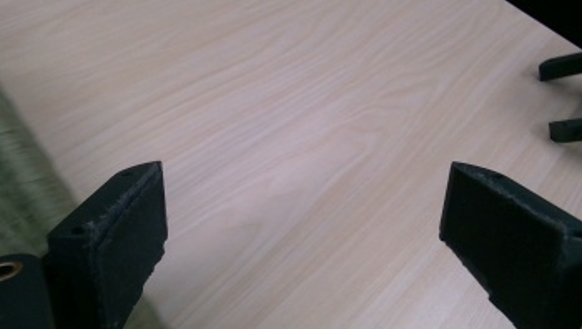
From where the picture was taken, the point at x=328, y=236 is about 26.1 cm away.
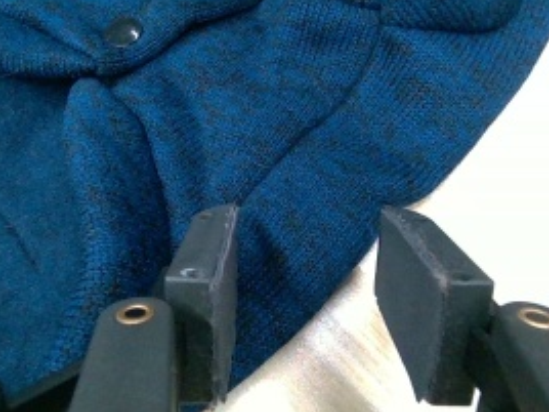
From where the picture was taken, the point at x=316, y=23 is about 13.7 cm away.
